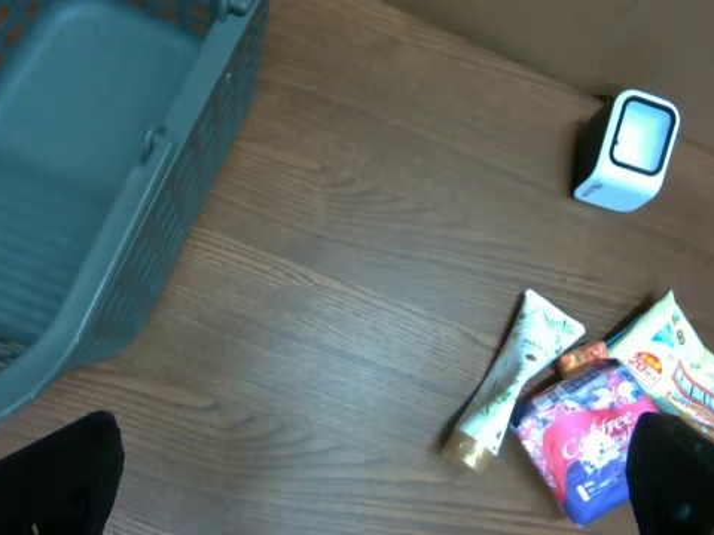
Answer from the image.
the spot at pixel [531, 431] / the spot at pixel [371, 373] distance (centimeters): 18
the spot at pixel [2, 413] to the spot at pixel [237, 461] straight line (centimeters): 30
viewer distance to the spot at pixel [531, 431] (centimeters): 49
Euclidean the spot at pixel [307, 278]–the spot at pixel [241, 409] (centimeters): 15
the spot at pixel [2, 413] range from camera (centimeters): 20
